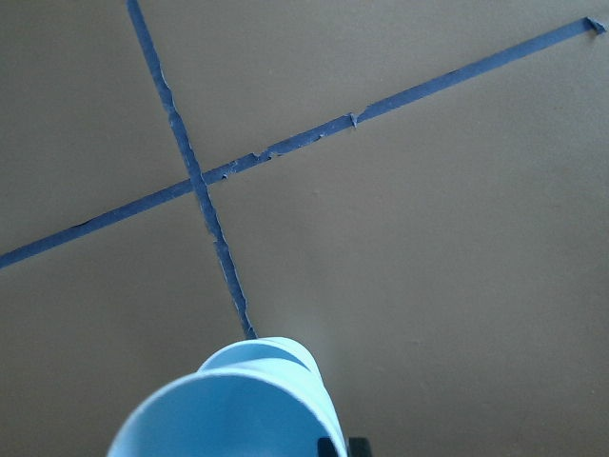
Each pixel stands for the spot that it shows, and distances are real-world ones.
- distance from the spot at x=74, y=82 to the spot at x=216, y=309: 0.21 m
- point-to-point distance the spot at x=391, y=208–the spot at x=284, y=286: 0.10 m
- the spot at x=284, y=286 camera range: 0.32 m
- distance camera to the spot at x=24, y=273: 0.34 m
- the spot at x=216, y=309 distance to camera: 0.32 m
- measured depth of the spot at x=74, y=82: 0.34 m
